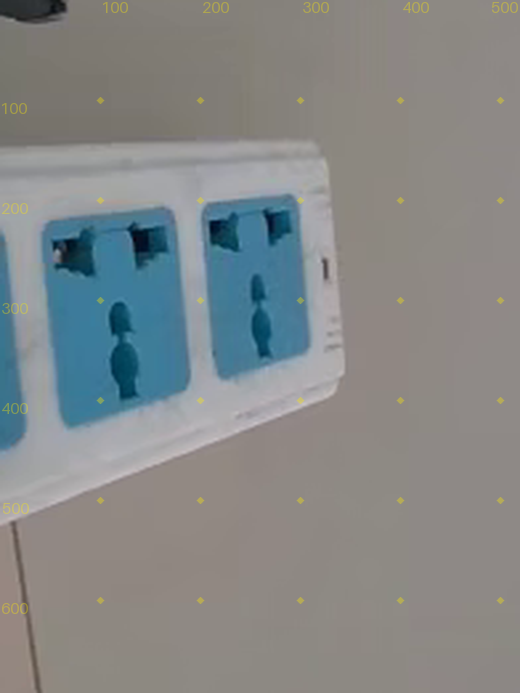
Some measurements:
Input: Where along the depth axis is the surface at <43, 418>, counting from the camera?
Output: Roughly 14.9 centimeters from the viewpoint.
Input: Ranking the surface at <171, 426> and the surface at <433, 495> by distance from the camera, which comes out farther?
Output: The surface at <433, 495> is the more distant one.
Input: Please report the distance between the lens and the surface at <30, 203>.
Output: Depth: 14.5 centimeters.
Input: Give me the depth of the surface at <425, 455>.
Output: I'd estimate 36.3 centimeters.
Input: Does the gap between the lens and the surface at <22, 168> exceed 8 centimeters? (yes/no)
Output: yes
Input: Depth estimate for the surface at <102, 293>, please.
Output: 15.9 centimeters, roughly.
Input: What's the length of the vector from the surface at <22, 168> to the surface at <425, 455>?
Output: approx 24.4 centimeters
